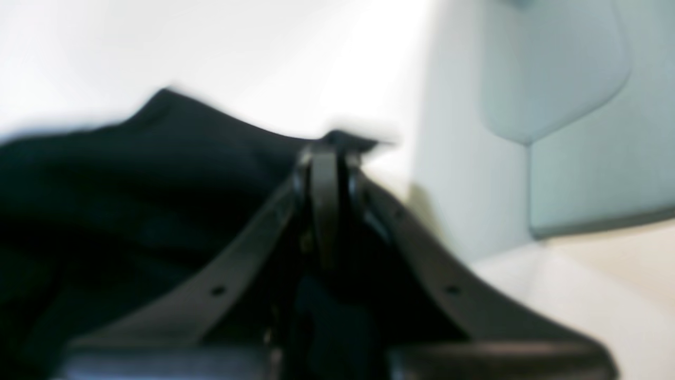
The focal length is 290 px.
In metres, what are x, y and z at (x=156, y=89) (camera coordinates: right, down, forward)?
(-0.136, -0.075, 0.215)

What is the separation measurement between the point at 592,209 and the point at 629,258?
0.17 meters

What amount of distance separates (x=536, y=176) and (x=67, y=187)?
0.36 m

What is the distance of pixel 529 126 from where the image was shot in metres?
0.30

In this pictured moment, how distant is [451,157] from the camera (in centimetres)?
27.4

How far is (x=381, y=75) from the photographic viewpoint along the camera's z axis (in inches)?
10.80

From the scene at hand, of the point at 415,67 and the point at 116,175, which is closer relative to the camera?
the point at 116,175

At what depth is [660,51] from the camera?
19.1cm

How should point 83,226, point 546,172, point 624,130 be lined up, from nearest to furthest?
1. point 83,226
2. point 624,130
3. point 546,172

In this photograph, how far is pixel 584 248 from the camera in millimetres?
293

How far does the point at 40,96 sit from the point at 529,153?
0.41 m

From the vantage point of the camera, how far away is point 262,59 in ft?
0.80

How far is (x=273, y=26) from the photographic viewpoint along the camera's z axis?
256 millimetres

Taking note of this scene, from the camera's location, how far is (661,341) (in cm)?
29.4

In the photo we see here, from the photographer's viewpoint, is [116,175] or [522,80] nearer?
[116,175]

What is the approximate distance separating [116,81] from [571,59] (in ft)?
1.26

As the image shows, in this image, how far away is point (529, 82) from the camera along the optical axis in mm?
313

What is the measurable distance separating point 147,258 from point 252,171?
79 millimetres

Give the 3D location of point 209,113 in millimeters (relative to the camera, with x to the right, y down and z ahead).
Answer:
(-95, -56, 211)

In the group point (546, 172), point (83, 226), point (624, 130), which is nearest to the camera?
point (83, 226)

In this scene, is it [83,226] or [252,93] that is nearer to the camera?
[83,226]

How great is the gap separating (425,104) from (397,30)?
83 millimetres

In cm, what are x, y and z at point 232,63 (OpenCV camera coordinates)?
(-8.7, -10.4, 23.7)
